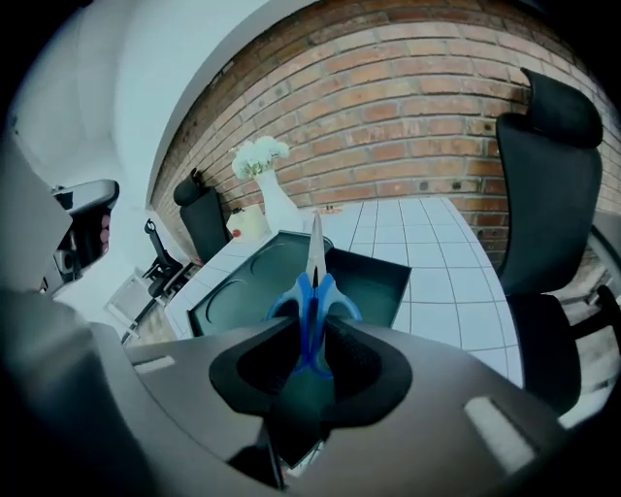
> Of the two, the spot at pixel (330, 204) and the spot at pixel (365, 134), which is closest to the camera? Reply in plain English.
Closer: the spot at pixel (365, 134)
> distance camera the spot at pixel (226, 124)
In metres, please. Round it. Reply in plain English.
0.48 m, roughly.
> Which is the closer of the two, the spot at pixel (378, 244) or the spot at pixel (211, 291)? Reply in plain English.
That's the spot at pixel (211, 291).
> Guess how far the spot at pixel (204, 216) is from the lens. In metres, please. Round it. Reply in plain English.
0.80 m or so.
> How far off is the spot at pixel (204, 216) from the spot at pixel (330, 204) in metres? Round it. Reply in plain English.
approx 0.80 m
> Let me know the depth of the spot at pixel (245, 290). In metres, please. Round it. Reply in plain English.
Roughly 0.22 m.
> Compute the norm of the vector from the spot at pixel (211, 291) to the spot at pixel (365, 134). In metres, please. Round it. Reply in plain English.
I get 0.54 m.
